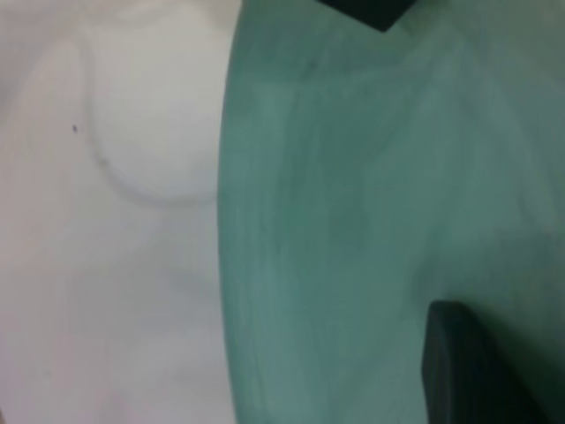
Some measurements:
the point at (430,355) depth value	12.2 centimeters
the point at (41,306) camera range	32.5 centimeters
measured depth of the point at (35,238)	33.6 centimeters
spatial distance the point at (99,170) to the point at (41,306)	8.9 centimeters
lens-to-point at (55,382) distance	31.1 centimeters
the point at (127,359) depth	30.3 centimeters
